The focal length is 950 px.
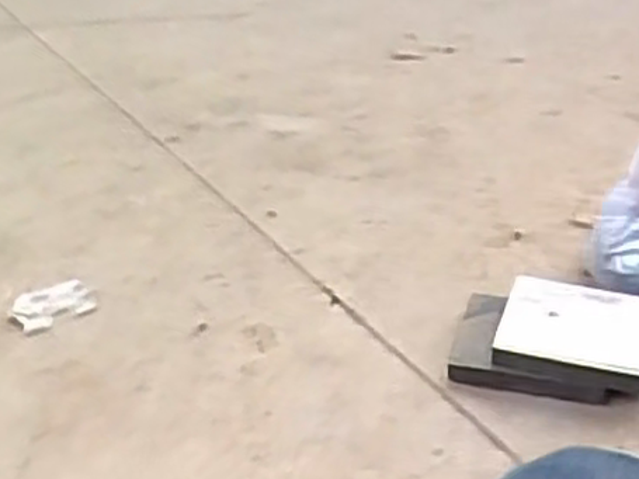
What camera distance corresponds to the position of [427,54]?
2107 millimetres

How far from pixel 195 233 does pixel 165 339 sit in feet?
0.861

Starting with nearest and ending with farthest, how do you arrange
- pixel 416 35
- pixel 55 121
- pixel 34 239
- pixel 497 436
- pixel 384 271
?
pixel 497 436
pixel 384 271
pixel 34 239
pixel 55 121
pixel 416 35

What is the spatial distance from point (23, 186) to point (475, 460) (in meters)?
0.961

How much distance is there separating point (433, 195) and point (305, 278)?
0.288 m

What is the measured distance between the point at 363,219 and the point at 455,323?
0.300 m

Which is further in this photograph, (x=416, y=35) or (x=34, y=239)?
(x=416, y=35)

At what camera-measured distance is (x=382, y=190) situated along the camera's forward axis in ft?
5.061

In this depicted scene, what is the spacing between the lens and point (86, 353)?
1.242 m

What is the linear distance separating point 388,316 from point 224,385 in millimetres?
227

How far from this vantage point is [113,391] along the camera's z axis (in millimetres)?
1179

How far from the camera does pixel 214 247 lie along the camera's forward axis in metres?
1.421

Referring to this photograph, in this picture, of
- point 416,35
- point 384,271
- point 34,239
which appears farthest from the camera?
point 416,35

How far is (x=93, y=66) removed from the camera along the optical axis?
211.4 centimetres

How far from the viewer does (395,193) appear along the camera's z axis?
5.009 feet

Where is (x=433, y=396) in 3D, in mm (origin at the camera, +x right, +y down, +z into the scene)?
(134, 185, 1111)

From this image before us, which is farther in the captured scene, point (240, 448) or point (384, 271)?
point (384, 271)

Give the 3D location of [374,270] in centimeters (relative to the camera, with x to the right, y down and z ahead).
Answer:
(7.7, 4.3, 133.2)

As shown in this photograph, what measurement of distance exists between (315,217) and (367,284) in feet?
0.683

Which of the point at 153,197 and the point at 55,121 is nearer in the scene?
the point at 153,197

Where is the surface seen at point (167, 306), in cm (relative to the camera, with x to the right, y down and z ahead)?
(-20.2, 9.1, 130.5)

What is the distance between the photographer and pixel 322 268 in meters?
1.357

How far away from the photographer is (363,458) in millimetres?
1015
